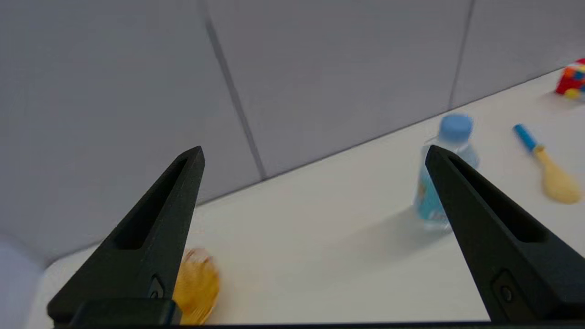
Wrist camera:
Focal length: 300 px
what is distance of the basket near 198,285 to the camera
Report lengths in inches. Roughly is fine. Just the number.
15
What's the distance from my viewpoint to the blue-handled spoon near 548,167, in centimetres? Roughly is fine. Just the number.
46
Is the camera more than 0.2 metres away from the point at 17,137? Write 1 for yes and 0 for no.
1
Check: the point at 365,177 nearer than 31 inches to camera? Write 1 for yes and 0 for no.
1
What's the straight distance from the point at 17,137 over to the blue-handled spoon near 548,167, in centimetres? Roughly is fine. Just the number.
76
